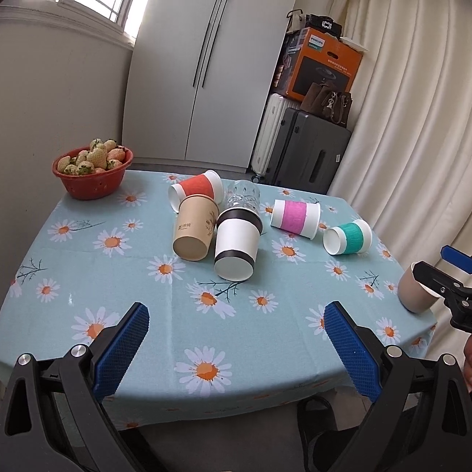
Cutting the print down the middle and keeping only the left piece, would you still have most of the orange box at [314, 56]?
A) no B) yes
A
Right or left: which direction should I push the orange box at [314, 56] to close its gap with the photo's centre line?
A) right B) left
B
